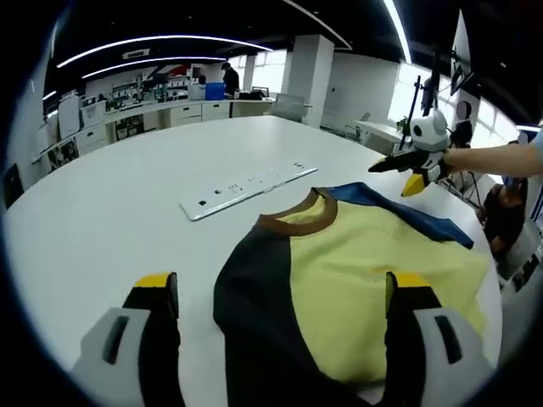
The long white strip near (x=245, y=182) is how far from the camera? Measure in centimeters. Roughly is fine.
30
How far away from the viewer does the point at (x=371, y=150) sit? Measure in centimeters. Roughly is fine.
67
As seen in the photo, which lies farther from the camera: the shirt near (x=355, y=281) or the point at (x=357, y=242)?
point at (x=357, y=242)
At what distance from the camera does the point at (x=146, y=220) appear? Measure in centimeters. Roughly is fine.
19
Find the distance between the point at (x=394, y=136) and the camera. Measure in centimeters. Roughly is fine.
161
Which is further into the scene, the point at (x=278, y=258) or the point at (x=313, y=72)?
point at (x=313, y=72)
